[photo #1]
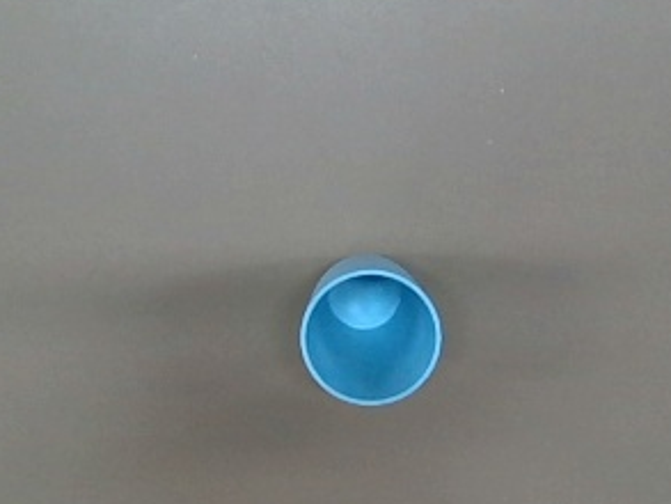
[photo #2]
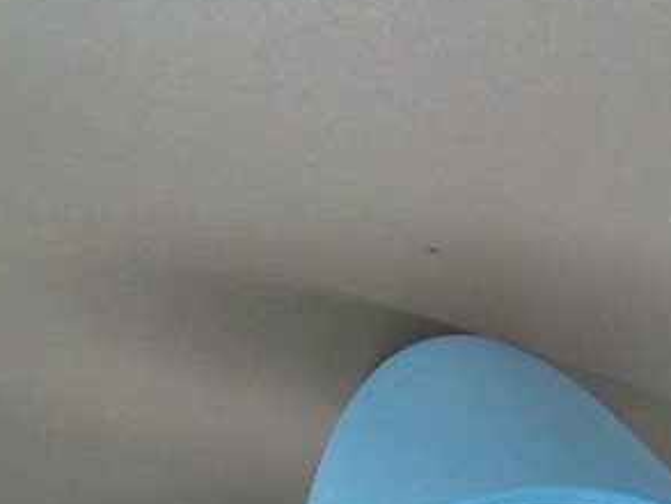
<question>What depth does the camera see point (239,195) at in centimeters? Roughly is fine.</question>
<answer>21 cm</answer>
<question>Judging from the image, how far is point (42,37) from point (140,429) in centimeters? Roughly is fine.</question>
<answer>10 cm</answer>
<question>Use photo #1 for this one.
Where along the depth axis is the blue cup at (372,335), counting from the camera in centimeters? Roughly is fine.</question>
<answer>58 cm</answer>
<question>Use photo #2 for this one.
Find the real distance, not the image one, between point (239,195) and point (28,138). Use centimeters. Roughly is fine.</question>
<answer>5 cm</answer>
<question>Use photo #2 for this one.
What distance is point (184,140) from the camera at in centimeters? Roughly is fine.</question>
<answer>21 cm</answer>
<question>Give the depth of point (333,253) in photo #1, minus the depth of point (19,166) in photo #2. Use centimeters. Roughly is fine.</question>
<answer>38 cm</answer>
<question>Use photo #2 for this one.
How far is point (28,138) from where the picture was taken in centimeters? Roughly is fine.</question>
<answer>21 cm</answer>
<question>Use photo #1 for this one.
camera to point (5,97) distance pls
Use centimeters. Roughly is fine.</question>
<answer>56 cm</answer>
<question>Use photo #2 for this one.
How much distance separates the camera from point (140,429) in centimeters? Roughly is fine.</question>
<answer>23 cm</answer>
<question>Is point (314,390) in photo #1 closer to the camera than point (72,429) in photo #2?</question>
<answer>No</answer>
